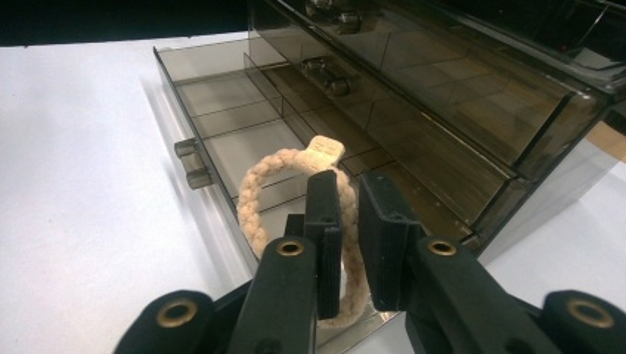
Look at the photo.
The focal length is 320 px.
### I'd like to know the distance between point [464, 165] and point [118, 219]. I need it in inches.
6 inches

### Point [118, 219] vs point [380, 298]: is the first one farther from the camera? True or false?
True

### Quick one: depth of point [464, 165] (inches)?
5 inches

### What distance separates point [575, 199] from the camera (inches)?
8 inches

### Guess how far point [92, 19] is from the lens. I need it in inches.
12 inches

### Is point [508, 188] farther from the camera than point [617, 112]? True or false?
True

